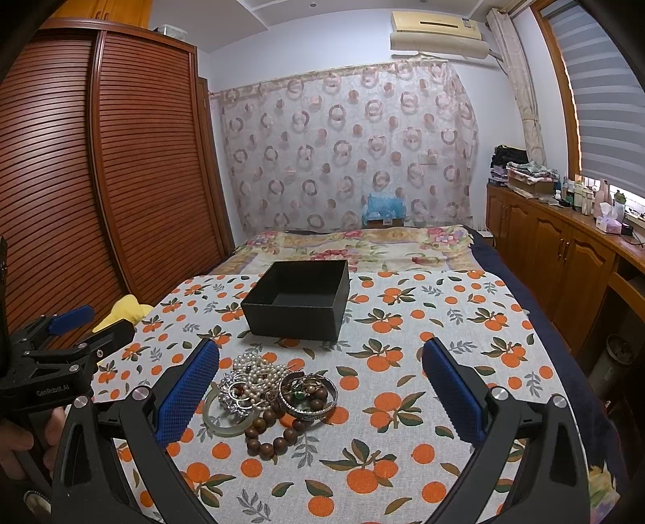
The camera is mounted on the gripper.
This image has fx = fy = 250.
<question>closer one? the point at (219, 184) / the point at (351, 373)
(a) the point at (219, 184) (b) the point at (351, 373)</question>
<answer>(b)</answer>
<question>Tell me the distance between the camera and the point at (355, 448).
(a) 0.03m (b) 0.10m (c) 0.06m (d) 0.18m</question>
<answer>(d)</answer>
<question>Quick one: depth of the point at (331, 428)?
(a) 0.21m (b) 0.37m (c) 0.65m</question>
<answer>(a)</answer>
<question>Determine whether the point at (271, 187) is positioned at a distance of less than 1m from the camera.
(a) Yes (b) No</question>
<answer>(b)</answer>
